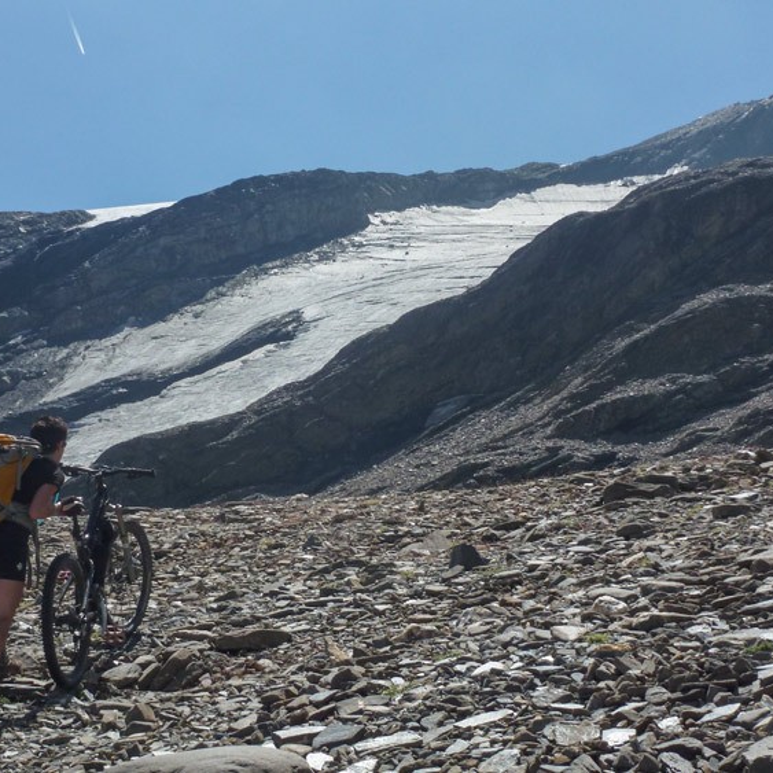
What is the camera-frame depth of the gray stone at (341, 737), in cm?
595.3
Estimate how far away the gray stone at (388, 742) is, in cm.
578.9
